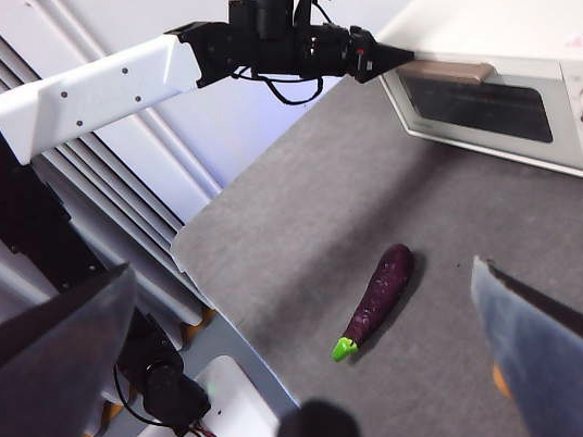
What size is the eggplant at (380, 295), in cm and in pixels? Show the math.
True size: about 15.0 cm
Edges: (350, 354), (406, 247)
Size in the image = sqrt((406 - 350)^2 + (354 - 247)^2) = 121 px
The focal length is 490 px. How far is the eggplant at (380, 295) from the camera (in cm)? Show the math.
Distance from the camera = focal length * true size / size in the image = 490 * 15.0 / 121 = 60.7 cm
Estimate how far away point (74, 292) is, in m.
0.11
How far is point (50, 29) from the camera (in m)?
1.30
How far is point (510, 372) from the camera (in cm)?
11.4
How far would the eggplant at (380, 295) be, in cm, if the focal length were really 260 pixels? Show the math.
Distance from the camera = focal length * true size / size in the image = 260 * 15.0 / 121 = 32.2 cm
